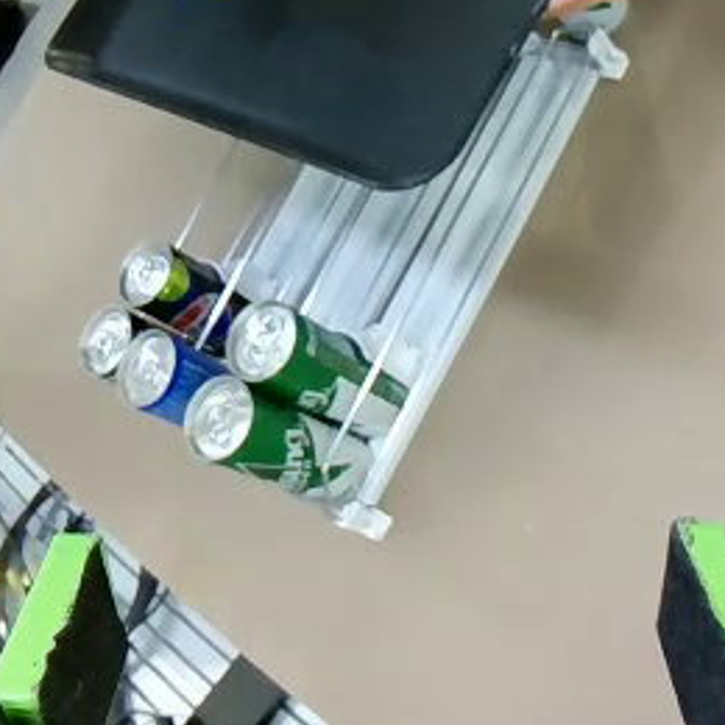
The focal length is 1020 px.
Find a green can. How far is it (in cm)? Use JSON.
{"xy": [246, 433], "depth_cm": 56.8}
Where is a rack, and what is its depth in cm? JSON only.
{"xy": [388, 266], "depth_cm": 74.0}
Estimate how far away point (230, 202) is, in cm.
86.8
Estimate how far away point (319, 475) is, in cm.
63.0
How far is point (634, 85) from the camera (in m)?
0.70
